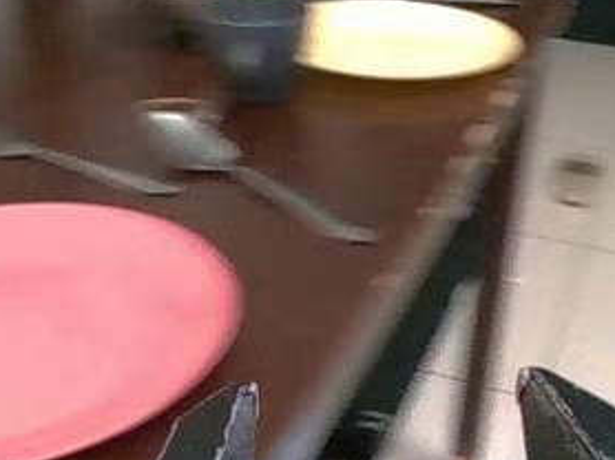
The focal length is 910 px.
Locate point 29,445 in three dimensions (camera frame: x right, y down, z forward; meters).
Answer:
(-0.097, 0.076, 0.311)

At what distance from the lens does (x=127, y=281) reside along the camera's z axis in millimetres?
425

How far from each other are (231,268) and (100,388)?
10.9 centimetres

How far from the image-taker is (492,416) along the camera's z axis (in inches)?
52.26

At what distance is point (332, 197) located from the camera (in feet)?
1.689

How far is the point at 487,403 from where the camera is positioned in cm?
109.4

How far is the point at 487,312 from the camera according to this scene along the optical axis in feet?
3.346

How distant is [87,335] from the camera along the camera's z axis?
391 mm

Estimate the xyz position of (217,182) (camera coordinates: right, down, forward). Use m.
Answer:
(-0.053, -0.027, 0.534)

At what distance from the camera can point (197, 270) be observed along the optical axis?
42.5cm

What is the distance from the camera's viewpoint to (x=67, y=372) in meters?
0.366

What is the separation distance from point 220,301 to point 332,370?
6.2cm

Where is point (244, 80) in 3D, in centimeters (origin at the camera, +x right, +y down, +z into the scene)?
(-4.5, -10.6, 65.4)

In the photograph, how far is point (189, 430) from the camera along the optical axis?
9.2cm
